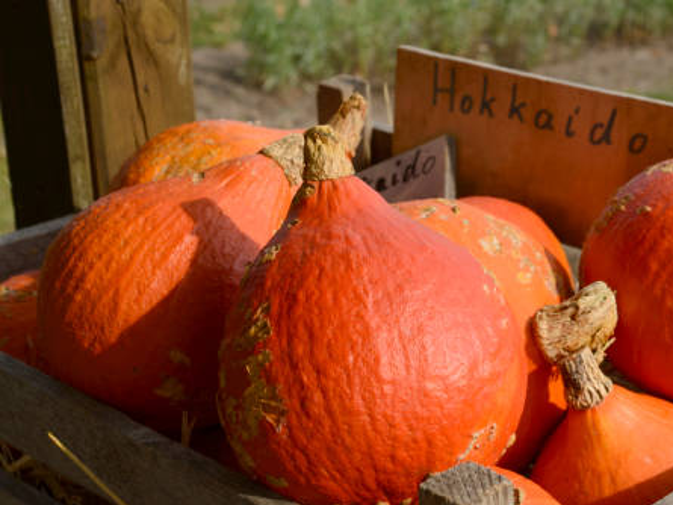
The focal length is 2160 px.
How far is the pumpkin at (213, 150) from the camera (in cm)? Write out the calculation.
Endpoints: (118, 171), (301, 131)
Physical span ~ 11.1 cm
Span in the image = sqrt((301 - 118)**2 + (171 - 131)**2) = 187 px
Distance from the camera = focal length * physical span / span in the image = 2160 * 11.1 / 187 = 128.2 cm
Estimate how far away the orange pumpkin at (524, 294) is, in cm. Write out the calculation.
Endpoints: (420, 199), (526, 466)
Physical span ~ 15.3 cm
Span in the image = sqrt((526 - 420)**2 + (466 - 199)**2) = 287 px
Distance from the camera = focal length * physical span / span in the image = 2160 * 15.3 / 287 = 115.1 cm
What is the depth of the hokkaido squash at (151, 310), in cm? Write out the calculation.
Endpoints: (258, 153), (160, 430)
Physical span ~ 15.1 cm
Span in the image = sqrt((258 - 160)**2 + (430 - 153)**2) = 294 px
Distance from the camera = focal length * physical span / span in the image = 2160 * 15.1 / 294 = 110.9 cm
